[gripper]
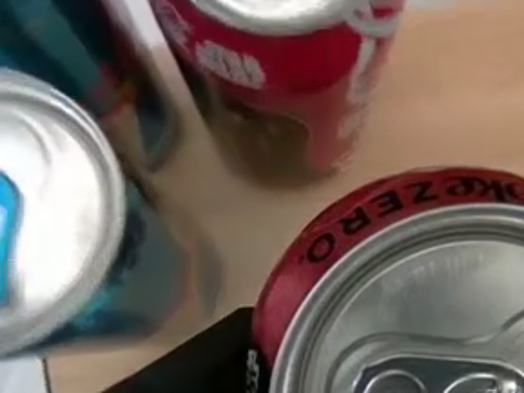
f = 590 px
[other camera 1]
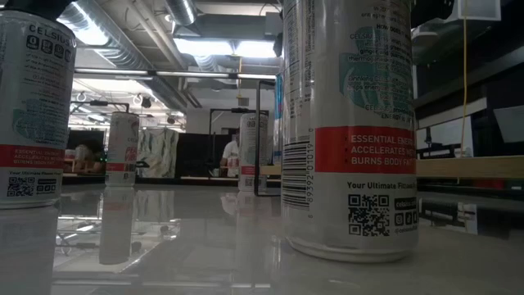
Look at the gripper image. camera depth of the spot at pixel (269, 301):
90 mm.
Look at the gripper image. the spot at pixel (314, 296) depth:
78 mm.
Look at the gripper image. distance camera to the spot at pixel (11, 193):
112 mm.
